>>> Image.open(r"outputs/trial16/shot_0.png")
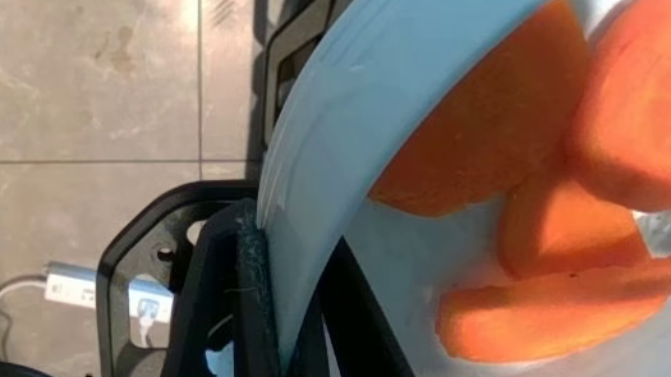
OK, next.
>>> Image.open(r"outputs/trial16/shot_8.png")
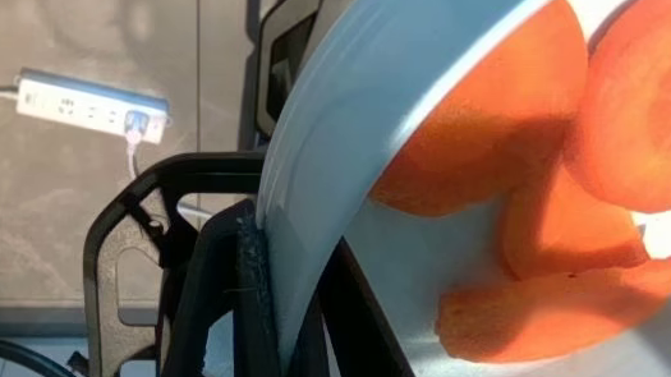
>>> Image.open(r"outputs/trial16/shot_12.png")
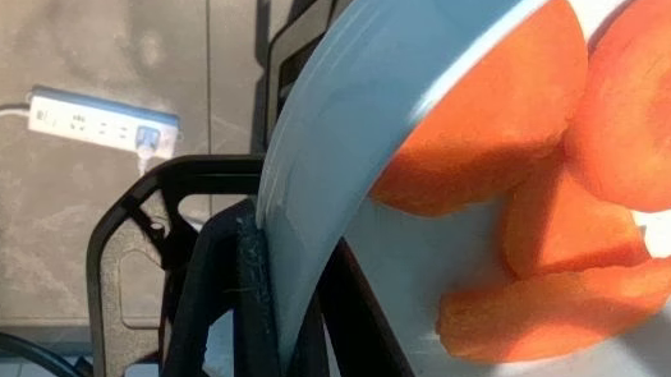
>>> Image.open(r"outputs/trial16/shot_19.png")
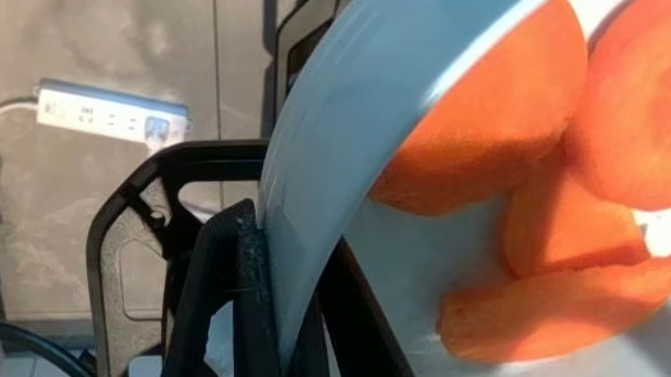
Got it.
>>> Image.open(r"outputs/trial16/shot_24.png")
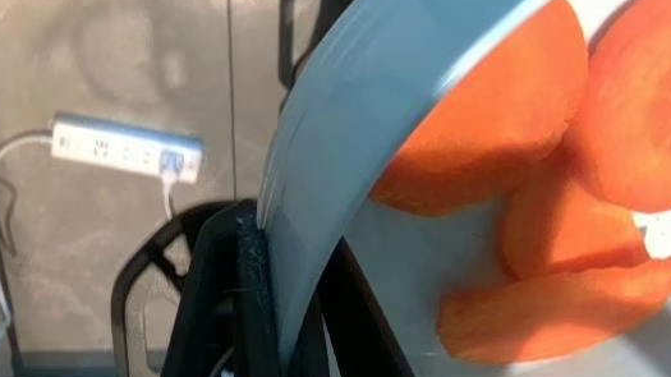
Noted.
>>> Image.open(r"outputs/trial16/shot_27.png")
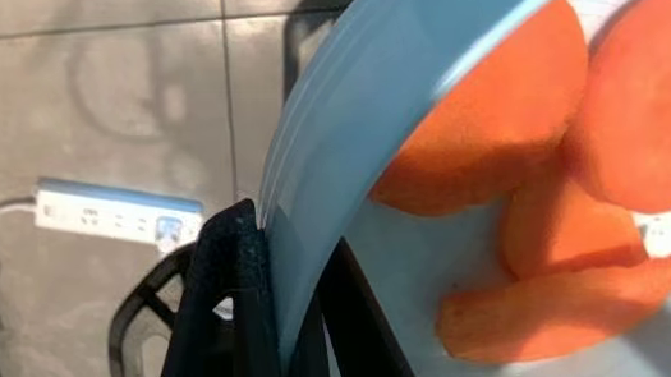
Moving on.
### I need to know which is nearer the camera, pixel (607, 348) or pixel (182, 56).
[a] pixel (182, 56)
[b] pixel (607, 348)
[b] pixel (607, 348)

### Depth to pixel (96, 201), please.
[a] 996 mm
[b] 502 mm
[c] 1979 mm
[a] 996 mm

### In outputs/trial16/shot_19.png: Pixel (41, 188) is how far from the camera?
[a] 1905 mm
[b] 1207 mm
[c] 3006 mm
[b] 1207 mm

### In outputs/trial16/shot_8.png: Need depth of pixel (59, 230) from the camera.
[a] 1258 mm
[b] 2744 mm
[a] 1258 mm

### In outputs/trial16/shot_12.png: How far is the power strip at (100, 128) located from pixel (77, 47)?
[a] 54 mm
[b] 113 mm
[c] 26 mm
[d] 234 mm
[b] 113 mm

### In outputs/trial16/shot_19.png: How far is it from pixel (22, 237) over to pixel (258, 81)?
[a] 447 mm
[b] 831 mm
[a] 447 mm

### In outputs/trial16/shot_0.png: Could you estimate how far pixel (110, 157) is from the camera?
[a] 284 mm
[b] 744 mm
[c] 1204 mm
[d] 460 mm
[c] 1204 mm

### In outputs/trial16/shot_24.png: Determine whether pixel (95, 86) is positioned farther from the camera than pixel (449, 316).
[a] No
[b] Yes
[b] Yes

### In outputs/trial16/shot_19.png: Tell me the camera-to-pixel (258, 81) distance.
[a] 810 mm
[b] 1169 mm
[b] 1169 mm

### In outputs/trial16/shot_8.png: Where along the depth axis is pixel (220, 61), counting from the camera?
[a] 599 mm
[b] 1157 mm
[b] 1157 mm

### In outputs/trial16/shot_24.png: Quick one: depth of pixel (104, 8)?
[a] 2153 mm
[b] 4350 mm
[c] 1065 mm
[c] 1065 mm

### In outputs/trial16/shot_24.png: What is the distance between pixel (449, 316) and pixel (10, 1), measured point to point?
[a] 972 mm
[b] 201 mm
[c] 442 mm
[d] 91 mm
[a] 972 mm

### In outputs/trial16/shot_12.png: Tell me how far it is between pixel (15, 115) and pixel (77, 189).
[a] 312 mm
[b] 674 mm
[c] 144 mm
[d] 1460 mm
[c] 144 mm

